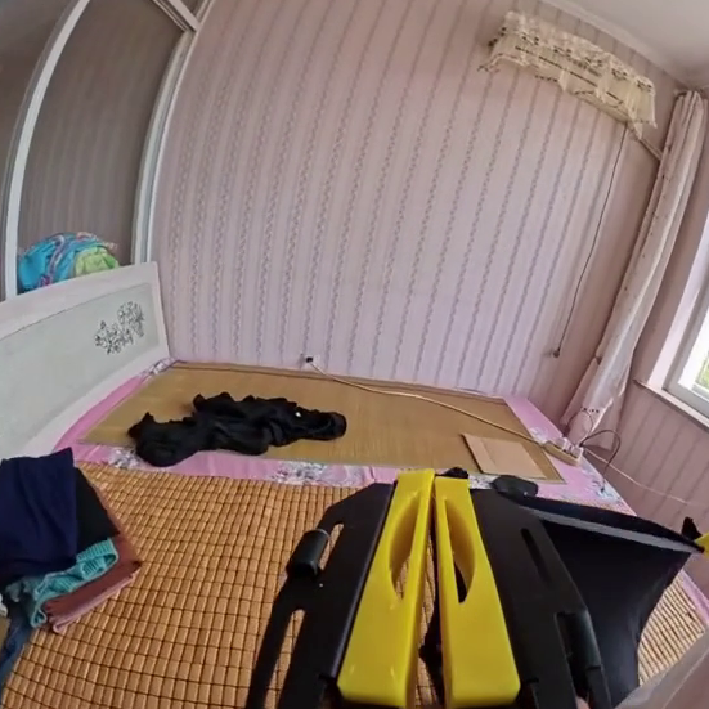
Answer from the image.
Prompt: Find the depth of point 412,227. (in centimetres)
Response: 216.1 centimetres, roughly.

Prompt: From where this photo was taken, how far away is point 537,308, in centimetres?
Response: Maybe 226.0 centimetres.

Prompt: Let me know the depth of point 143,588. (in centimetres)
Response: Approximately 73.7 centimetres.

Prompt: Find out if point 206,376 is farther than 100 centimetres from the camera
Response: yes

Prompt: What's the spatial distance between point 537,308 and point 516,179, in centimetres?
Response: They're about 85.4 centimetres apart.

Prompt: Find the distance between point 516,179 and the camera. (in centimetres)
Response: Somewhere near 203.8 centimetres.

